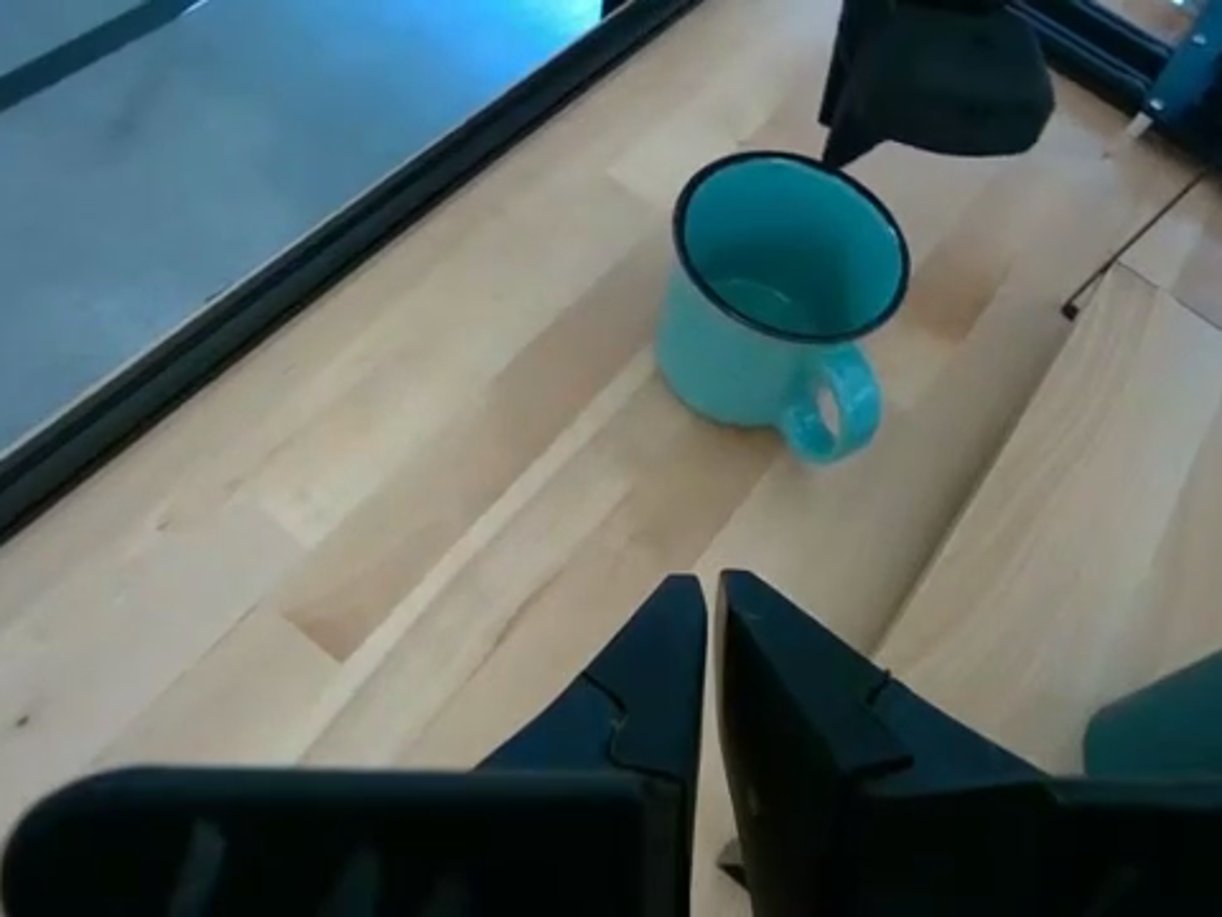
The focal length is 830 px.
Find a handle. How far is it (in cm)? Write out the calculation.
Position in the image: (841, 373)
Edges: (802, 386), (874, 430)
Apparent span = √((874 - 802)² + (430 - 386)²) = 84 px
Physical span ≈ 4.0 cm
Distance from the camera = focal length × physical span / apparent span = 830 × 4.0 / 84 = 39.5 cm
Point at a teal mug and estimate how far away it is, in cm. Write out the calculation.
Position in the image: (790, 243)
Edges: (756, 427), (808, 159)
Apparent span = √((808 - 756)² + (427 - 159)²) = 273 px
Physical span ≈ 13.5 cm
Distance from the camera = focal length × physical span / apparent span = 830 × 13.5 / 273 = 41.0 cm
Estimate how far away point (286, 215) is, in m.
1.47
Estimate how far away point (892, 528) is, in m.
0.43
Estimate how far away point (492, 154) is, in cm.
49.5
